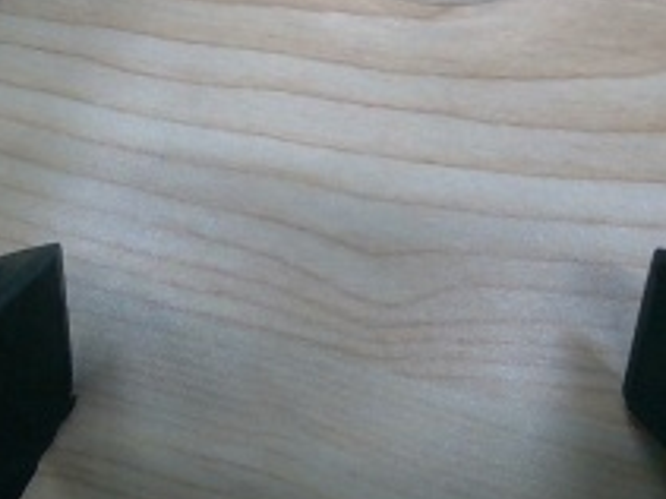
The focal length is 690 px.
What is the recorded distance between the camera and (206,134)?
12.1 centimetres

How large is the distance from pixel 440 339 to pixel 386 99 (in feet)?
0.15

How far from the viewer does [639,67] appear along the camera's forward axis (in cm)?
13.4

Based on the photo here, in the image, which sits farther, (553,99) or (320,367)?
(553,99)

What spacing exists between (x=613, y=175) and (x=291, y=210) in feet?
0.18

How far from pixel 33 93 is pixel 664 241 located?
113 mm

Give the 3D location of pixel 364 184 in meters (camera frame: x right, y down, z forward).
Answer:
(0.005, -0.011, 0.118)

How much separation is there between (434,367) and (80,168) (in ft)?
0.22

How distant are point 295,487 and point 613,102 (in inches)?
3.51

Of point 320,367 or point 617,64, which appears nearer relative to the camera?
point 320,367

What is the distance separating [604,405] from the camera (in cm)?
10.2

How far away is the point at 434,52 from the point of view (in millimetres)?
133

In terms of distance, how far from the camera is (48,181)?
11.4 centimetres

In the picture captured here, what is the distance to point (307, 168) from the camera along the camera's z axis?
11.9cm

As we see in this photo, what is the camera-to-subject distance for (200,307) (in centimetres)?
10.5

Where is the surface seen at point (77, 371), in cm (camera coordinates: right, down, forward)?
(-3.8, 1.8, 10.0)

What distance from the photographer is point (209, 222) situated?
113 mm

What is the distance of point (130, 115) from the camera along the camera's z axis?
4.80 inches

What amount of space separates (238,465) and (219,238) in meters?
0.04

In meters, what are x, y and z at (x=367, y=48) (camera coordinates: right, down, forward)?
(0.006, -0.038, 0.132)

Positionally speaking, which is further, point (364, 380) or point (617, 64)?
point (617, 64)
